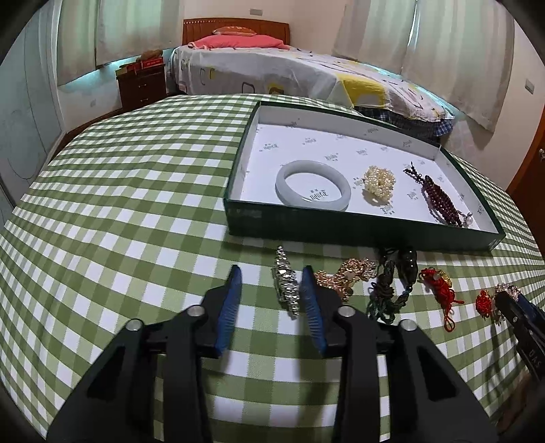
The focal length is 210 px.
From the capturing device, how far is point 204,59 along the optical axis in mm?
937

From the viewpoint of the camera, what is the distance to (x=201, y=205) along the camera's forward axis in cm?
16.6

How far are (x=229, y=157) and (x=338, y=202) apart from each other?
12.2 centimetres

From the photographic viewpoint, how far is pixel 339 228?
0.135 meters

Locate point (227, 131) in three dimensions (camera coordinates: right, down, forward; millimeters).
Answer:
(-61, -119, 260)

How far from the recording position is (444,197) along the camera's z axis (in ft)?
0.664

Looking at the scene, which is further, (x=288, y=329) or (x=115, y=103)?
(x=115, y=103)

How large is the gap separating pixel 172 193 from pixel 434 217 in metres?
0.276

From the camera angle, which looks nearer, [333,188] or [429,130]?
[333,188]

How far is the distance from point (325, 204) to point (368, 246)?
4.9cm

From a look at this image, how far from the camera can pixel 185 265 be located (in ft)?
0.422

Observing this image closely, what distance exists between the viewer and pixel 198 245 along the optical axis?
141 millimetres

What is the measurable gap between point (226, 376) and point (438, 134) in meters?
1.617

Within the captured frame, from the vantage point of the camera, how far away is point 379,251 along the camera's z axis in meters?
0.150

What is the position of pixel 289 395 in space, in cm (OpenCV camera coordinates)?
(0.9, 9.3, 8.2)

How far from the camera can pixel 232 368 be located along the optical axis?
0.297 feet

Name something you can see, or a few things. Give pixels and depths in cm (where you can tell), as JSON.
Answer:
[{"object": "green check tablecloth", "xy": [136, 204], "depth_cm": 16.0}, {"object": "small red knot", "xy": [482, 302]}]

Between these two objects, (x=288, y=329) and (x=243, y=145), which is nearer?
(x=288, y=329)
